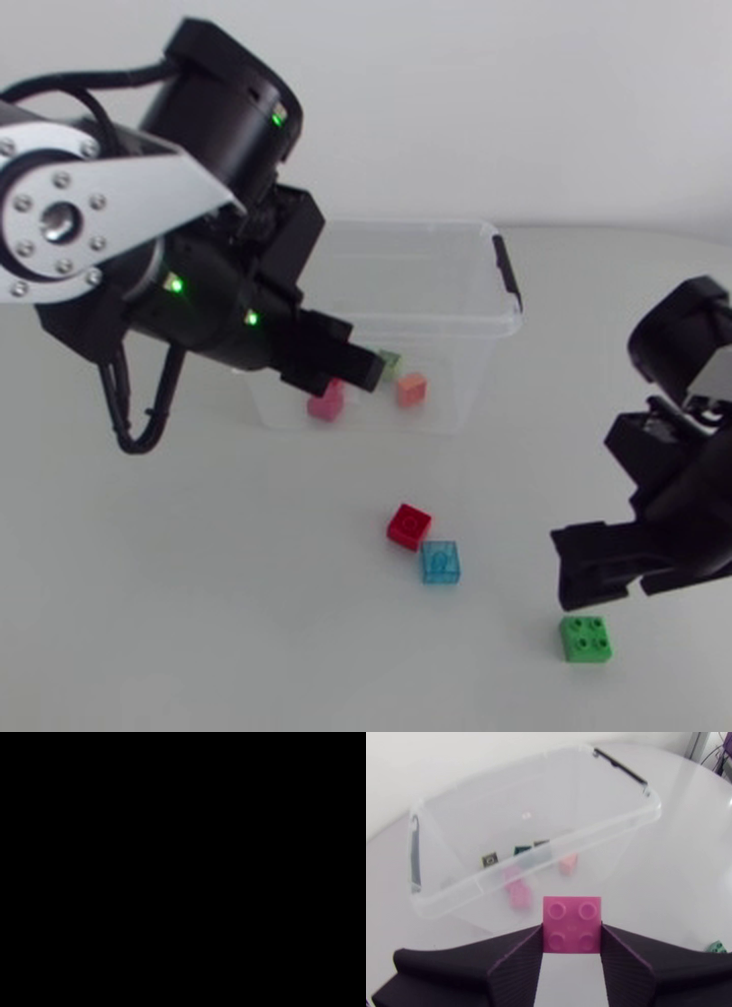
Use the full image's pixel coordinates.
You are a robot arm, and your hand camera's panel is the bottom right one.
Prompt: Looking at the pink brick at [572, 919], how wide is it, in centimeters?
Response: The width across the pink brick at [572, 919] works out to 3.0 cm.

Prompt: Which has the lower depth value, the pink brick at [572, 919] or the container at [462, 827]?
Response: Of the pink brick at [572, 919] and the container at [462, 827], the one in front from the camera's view is the pink brick.

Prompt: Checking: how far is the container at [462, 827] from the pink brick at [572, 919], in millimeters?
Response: From the container at [462, 827] to the pink brick at [572, 919] it is 266 mm.

